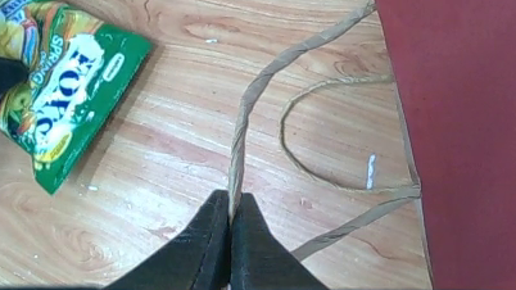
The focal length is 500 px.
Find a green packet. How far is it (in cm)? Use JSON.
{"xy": [82, 59], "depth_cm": 39.2}
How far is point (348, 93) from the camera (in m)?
0.340
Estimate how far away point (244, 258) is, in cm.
9.2
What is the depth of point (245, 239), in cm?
10.3
